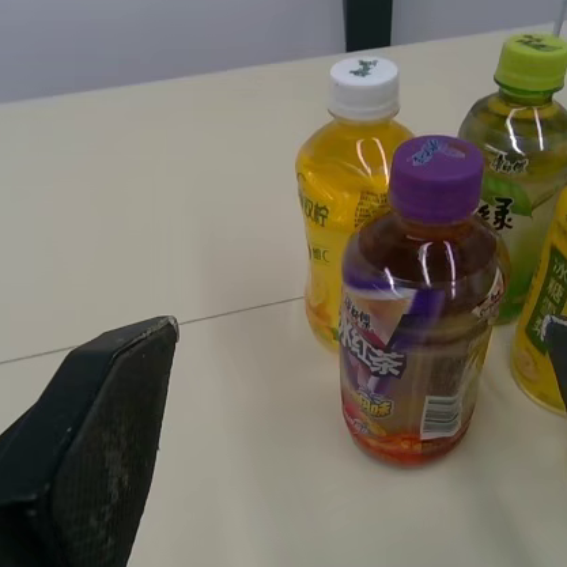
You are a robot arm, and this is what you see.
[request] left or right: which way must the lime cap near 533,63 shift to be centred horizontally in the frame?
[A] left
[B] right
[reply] A
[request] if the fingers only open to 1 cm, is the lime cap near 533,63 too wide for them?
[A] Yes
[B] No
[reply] A
